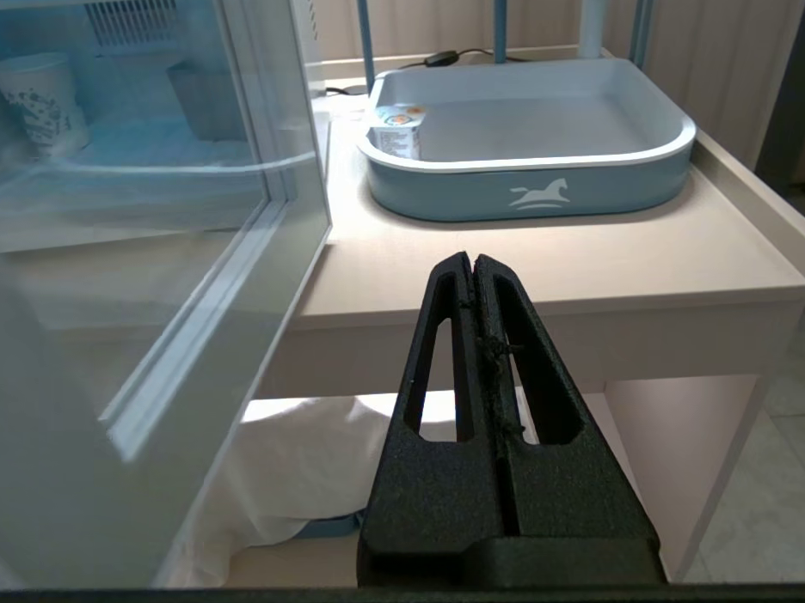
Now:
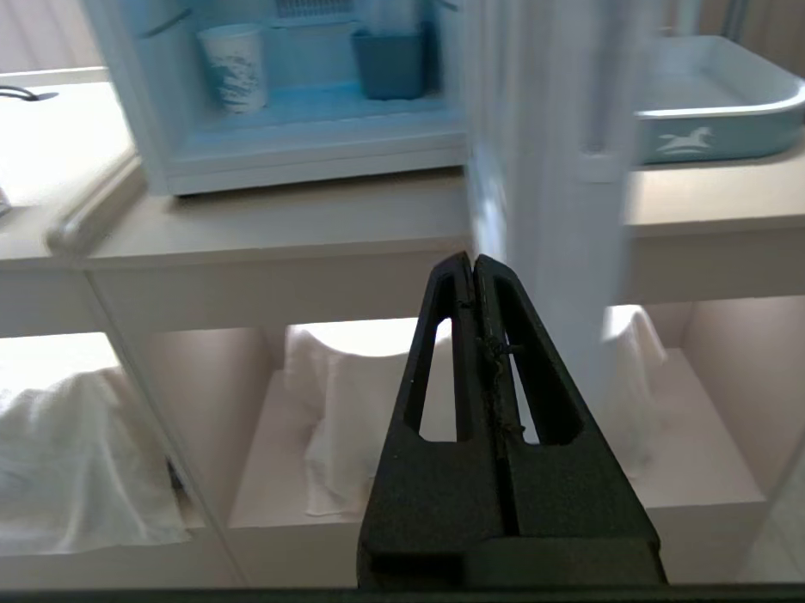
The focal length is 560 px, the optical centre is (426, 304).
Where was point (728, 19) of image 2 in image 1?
[634, 39]
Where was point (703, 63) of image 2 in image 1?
[607, 87]
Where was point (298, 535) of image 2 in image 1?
out of view
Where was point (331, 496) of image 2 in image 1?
[197, 573]
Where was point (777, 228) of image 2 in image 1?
[626, 310]
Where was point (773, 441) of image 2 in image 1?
[678, 515]
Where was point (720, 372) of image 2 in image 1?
[635, 427]
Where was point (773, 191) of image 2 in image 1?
[631, 260]
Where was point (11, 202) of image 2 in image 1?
out of view
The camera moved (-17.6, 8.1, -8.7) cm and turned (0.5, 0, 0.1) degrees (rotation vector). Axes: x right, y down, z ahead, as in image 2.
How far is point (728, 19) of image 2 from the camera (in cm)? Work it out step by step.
In image 1: (634, 39)
Lens distortion: small
Without the rotation = (634, 39) rotated by (-0.5, 0, -0.1) degrees = (633, 45)
Shift in x = 633 - 728 = -95 px
Pixels from centre = 633 - 426 = 207 px
Depth = (focal length * move right - pixels from centre * move ahead) / shift = (560 * (-17.6) - 207 * (-8.7)) / (-95) = (-9856 - (-1800.9)) / (-95) = -8055.1 / (-95) = 84.8 cm
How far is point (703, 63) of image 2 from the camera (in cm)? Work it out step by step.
In image 1: (607, 87)
Lens distortion: small
Without the rotation = (607, 87) rotated by (-0.5, 0, -0.1) degrees = (606, 92)
Shift in x = 606 - 703 = -97 px
Pixels from centre = 606 - 426 = 180 px
Depth = (focal length * move right - pixels from centre * move ahead) / shift = (560 * (-17.6) - 180 * (-8.7)) / (-97) = (-9856 - (-1566)) / (-97) = -8290 / (-97) = 85.5 cm
